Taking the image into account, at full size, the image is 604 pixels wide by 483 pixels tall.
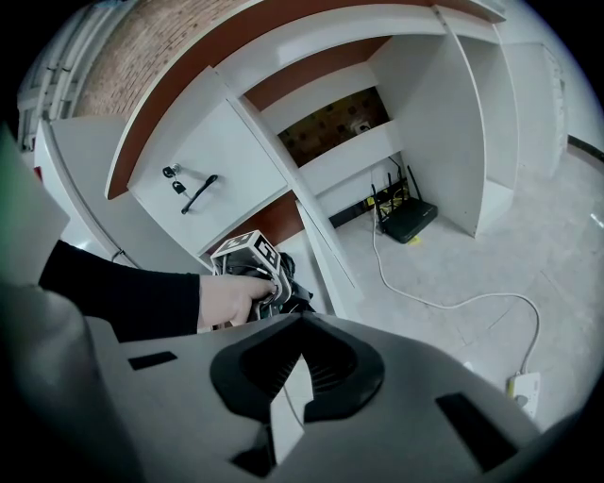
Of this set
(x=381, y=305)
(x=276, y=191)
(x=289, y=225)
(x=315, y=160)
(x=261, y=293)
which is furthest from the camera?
(x=315, y=160)

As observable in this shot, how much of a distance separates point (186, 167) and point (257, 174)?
5.32 inches

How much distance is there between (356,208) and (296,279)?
627 mm

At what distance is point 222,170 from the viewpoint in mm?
207

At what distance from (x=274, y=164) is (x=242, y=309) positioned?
219 mm

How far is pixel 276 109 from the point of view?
17.16 inches

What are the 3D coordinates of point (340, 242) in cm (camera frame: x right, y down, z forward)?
(19.9, 0.5, 74.4)

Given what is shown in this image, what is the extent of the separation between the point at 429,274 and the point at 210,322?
604 mm

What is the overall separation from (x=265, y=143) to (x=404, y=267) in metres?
0.57

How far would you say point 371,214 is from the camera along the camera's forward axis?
76.3cm

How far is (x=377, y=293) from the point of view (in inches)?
18.22

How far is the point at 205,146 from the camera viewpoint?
181mm

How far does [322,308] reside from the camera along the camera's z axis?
0.28 metres

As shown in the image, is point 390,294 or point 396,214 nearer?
point 390,294

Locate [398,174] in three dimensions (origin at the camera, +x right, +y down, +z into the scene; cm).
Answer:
(52.4, -37.2, 65.3)

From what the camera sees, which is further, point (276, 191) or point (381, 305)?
point (381, 305)

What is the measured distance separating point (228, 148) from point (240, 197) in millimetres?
85

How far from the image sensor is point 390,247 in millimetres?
555

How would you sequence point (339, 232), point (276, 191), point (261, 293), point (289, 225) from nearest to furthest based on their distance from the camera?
point (261, 293) → point (276, 191) → point (289, 225) → point (339, 232)

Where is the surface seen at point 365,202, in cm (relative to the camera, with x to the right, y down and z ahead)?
(36.2, -22.8, 76.9)

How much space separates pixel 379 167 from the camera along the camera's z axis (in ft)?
2.10

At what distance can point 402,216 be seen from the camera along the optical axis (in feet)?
1.88
